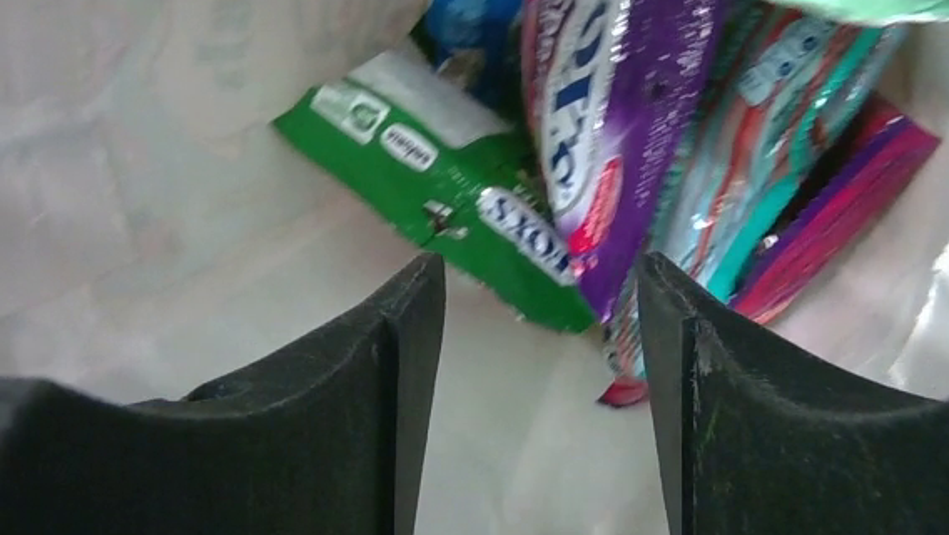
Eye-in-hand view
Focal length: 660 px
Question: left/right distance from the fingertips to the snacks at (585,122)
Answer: Right: 1.3 cm.

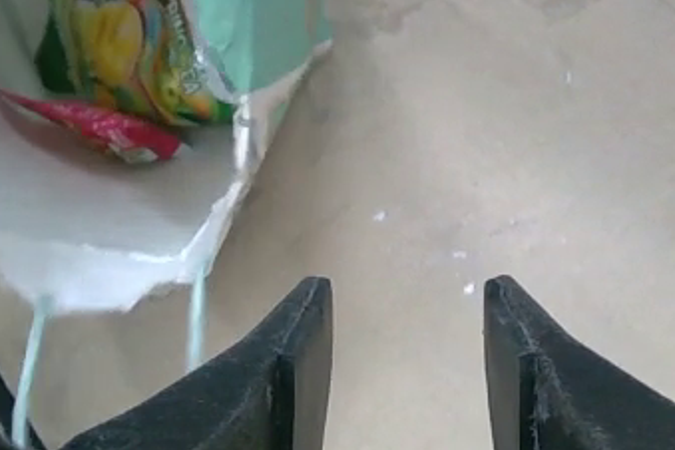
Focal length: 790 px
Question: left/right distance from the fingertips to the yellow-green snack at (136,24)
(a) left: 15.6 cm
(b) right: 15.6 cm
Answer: a

